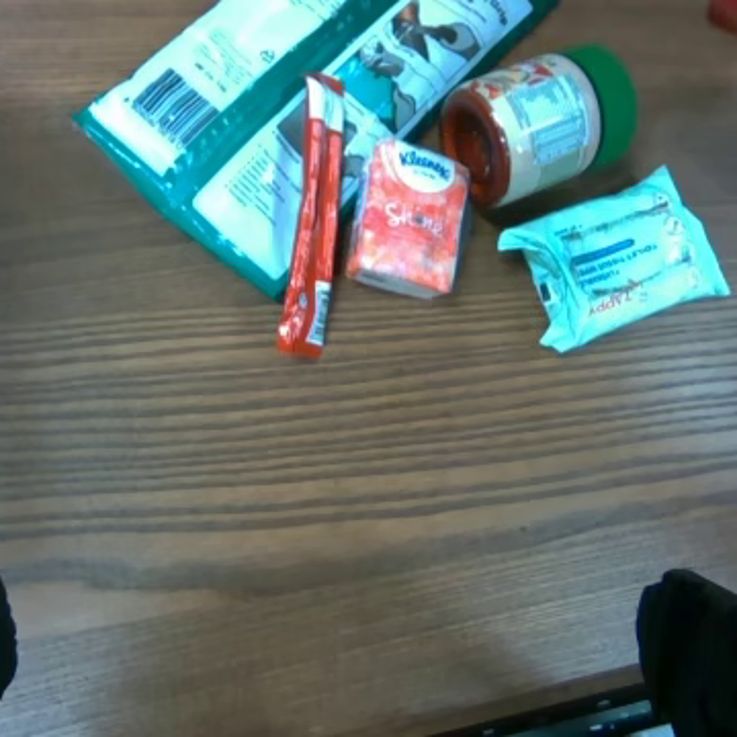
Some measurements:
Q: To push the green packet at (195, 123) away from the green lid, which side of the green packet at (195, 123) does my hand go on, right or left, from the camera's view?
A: right
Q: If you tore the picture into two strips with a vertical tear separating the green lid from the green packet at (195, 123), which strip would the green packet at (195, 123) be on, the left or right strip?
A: left
